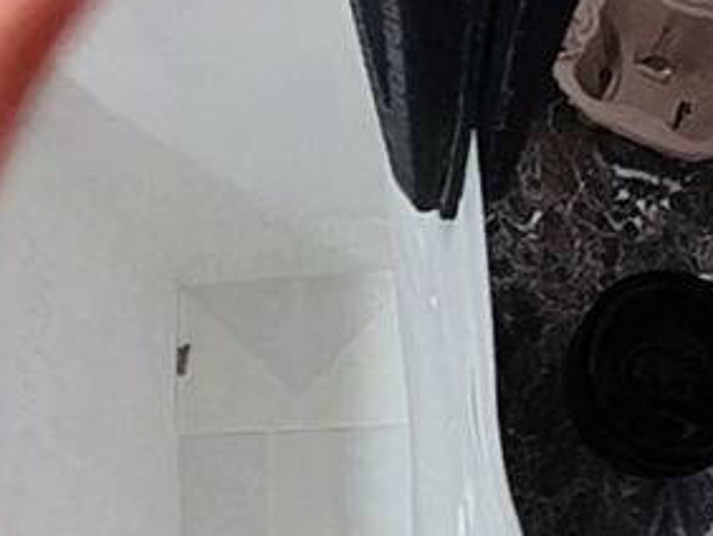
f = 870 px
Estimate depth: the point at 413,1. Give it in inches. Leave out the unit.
3.6
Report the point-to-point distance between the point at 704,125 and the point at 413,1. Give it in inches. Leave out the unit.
14.1
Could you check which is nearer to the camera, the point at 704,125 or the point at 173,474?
point at 173,474
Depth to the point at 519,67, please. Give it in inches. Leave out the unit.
4.1
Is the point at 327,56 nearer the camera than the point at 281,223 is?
Yes.
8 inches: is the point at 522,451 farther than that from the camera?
Yes.
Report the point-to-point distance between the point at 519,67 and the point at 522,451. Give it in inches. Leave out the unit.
11.7
